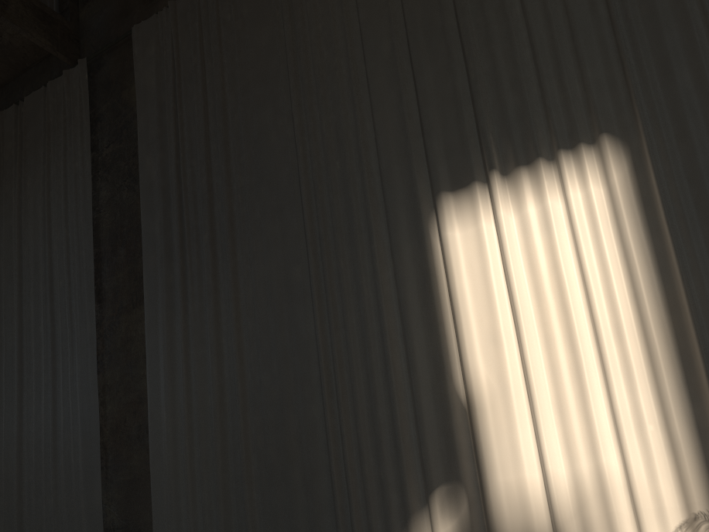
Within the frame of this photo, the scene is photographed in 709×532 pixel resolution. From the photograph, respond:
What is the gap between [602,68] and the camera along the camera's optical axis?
664cm

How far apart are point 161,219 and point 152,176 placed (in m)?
0.71

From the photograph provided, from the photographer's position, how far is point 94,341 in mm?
9168

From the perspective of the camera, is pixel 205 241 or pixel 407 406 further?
pixel 205 241

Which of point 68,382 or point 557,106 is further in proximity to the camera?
point 68,382

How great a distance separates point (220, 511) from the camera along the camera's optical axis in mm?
7270

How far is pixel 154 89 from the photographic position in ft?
32.2

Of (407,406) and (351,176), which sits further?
(351,176)

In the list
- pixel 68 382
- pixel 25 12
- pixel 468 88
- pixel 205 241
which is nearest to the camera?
pixel 468 88

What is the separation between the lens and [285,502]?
6970 millimetres

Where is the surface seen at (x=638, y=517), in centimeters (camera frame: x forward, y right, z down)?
(529, 230, 202)

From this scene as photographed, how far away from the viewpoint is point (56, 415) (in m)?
9.15

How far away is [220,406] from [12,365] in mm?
4161

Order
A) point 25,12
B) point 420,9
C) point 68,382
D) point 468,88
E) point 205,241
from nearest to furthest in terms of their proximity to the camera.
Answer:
point 468,88 → point 420,9 → point 205,241 → point 68,382 → point 25,12

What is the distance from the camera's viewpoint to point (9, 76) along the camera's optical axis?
11983 mm

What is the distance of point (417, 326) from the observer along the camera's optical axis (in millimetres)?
6780

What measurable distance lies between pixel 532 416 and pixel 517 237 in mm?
1708

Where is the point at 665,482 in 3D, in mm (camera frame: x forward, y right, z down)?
(5302, 2497, 1723)

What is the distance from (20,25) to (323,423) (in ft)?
24.6

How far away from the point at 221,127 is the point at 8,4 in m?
4.01

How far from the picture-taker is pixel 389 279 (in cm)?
717

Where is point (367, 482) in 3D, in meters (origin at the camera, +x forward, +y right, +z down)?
(6.55, 0.13, 2.15)

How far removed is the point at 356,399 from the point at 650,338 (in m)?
2.83
